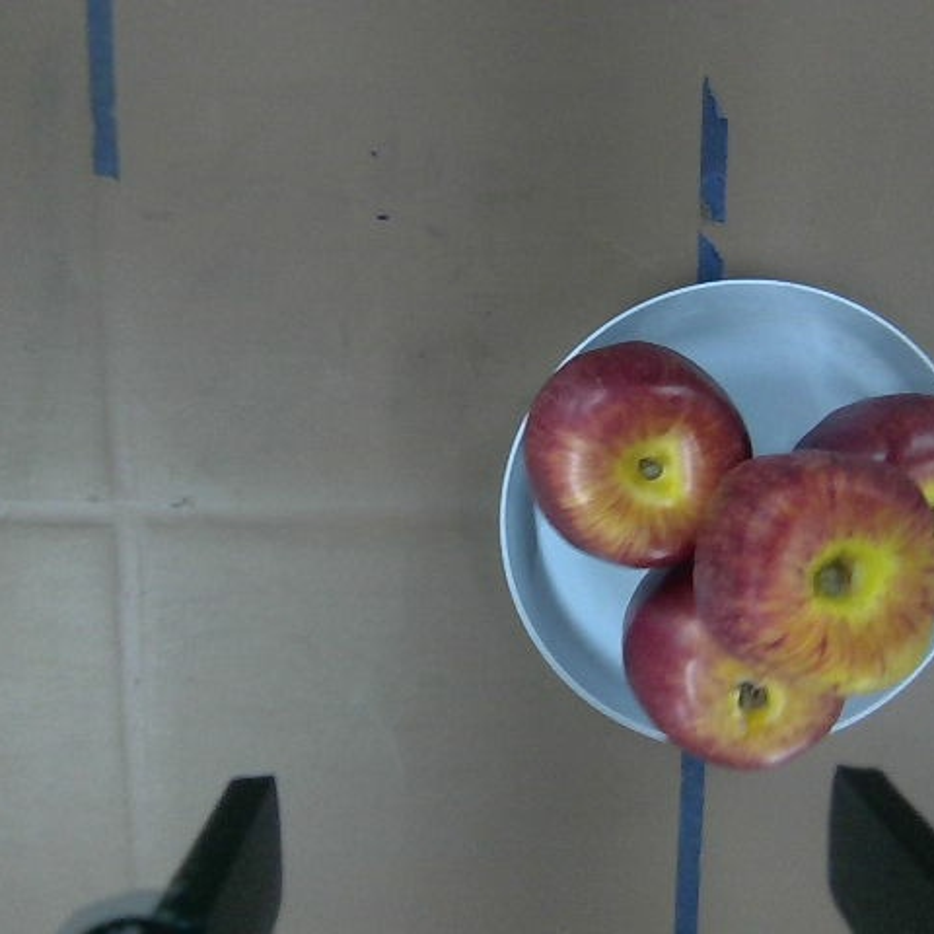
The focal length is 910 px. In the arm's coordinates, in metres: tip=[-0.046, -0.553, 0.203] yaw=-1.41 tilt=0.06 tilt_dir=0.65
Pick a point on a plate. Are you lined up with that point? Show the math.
Plate: at (796, 351)
Going straight down, the gripper lands at: (529, 584)
Offset right in the picture: about 0.105 m
Offset up in the picture: about 0.087 m
Picture right, in the arm's axes = (cos(yaw), sin(yaw)) = (cos(-1.41), sin(-1.41)) = (0.160, -0.987)
Picture up, in the arm's axes = (-sin(yaw), cos(yaw)) = (0.987, 0.160)
Move = offset right * picture right + offset up * picture up = 0.105 * (0.160, -0.987) + 0.087 * (0.987, 0.160) = (0.103, -0.090) m
Target = tip + move = (-0.046, -0.553) + (0.103, -0.090) = (0.057, -0.643) m
Distance to move = sqrt(0.103^2 + (-0.090)^2) = 0.137 m
Lined up (within 0.02 m)? 0.137 >= 0.02, so no
